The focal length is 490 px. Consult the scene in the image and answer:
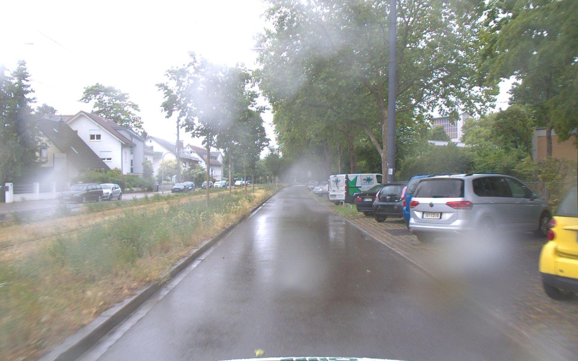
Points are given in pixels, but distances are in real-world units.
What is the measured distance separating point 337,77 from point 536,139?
12.8m

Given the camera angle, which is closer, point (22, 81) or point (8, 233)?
point (8, 233)

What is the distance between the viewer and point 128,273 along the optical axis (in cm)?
717

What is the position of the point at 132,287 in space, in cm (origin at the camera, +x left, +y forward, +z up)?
(211, 636, -138)

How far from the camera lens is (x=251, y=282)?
290 inches

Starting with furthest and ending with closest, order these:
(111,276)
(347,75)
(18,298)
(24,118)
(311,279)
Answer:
(24,118) > (347,75) > (311,279) > (111,276) > (18,298)

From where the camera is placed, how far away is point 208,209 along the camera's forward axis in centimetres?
1699

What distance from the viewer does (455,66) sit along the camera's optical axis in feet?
88.0

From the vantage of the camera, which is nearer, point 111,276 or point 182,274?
point 111,276

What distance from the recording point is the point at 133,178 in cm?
6787

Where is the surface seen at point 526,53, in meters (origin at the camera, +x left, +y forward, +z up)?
(-6.36, 13.26, 3.21)

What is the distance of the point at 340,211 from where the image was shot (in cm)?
2476

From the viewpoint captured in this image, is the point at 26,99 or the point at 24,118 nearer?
the point at 24,118

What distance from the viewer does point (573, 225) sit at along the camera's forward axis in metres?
5.87

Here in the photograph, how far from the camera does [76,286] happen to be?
5.97m

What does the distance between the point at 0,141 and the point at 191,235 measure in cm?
3262

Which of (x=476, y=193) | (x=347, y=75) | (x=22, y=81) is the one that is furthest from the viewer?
(x=22, y=81)

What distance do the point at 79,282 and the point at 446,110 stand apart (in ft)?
88.0

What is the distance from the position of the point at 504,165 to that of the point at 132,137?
65.2m

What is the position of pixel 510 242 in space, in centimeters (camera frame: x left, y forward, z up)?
(-514, 1152, -148)

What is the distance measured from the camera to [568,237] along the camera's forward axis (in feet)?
19.4

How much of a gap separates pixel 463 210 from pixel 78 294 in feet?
26.0

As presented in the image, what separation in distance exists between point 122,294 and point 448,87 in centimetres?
2442
